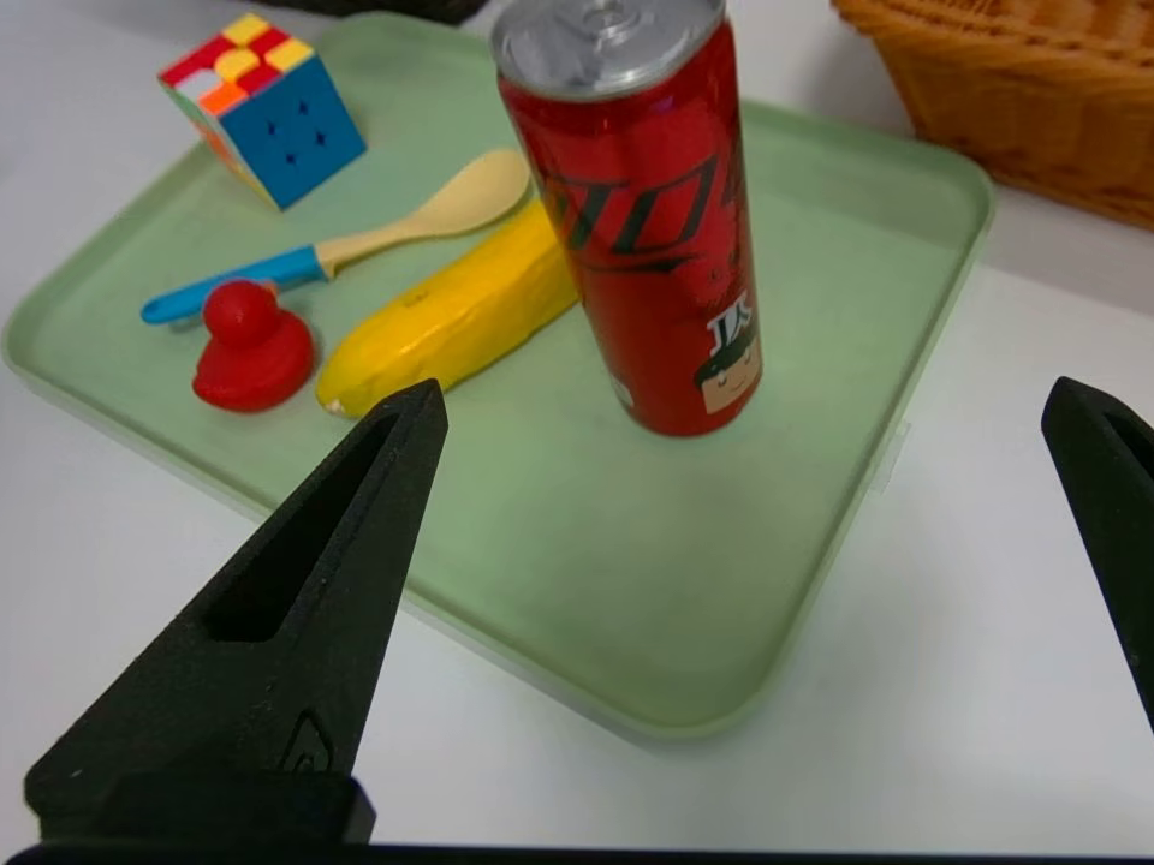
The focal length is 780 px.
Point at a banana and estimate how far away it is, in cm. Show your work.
Pixel: (479, 308)
Endpoints: (417, 285), (478, 370)
Size in the image = sqrt((478 - 417)^2 + (370 - 285)^2) = 105 px
Real size: about 3.9 cm
Depth = focal length * real size / size in the image = 780 * 3.9 / 105 = 29.0 cm
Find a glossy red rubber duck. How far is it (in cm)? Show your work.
Pixel: (260, 352)
Endpoints: (247, 412), (266, 285)
Size in the image = sqrt((266 - 247)^2 + (412 - 285)^2) = 128 px
Real size: about 5.1 cm
Depth = focal length * real size / size in the image = 780 * 5.1 / 128 = 31.1 cm
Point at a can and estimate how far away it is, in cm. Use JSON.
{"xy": [617, 67], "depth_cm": 16.4}
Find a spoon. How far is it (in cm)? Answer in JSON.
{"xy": [483, 190], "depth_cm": 36.0}
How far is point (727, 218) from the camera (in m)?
0.21
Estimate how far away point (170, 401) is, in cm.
33.1
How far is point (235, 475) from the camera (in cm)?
30.8
